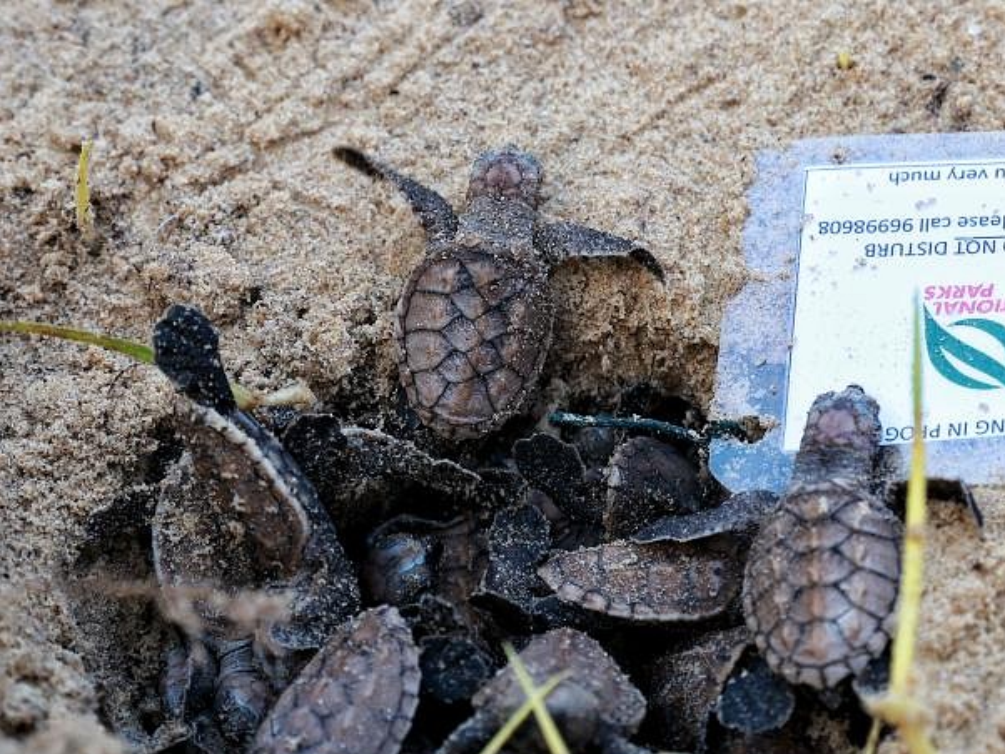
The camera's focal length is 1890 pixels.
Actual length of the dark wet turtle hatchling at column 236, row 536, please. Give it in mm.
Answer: ~89 millimeters
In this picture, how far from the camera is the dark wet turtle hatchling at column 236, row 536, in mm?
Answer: ~387 millimeters
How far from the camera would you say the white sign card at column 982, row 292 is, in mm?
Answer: ~388 millimeters
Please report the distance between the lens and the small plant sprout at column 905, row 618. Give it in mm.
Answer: ~315 millimeters
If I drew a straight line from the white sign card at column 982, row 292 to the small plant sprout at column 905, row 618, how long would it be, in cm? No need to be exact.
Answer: ~10 centimeters
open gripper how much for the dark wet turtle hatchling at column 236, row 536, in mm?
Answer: ~36 millimeters
